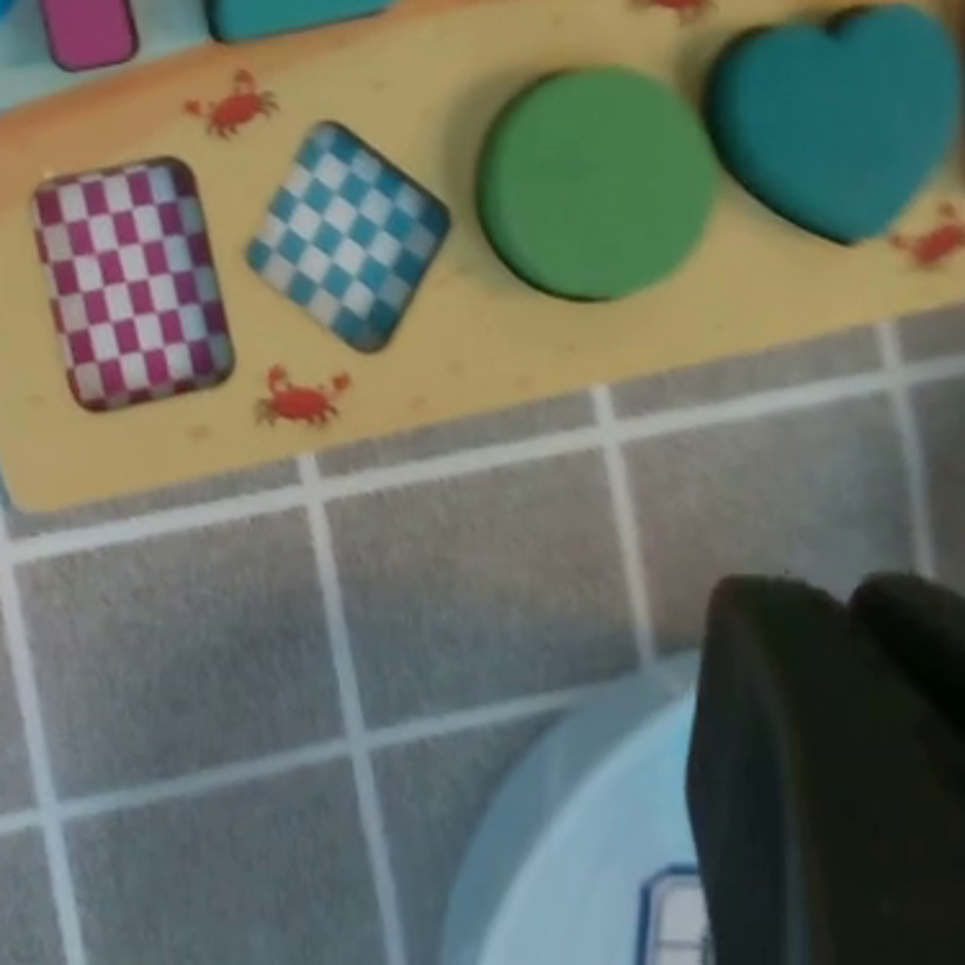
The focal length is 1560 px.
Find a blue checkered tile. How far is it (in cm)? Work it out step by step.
Position in the image: (348, 238)
Edge pixels: (308, 311), (388, 166)
Size in the image = sqrt((388 - 308)^2 + (311 - 166)^2) = 166 px
Physical size: about 2.5 cm
Depth = focal length * physical size / size in the image = 1560 * 2.5 / 166 = 23.5 cm
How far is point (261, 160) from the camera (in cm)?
23.8
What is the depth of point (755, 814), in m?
0.104
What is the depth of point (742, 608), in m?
0.110
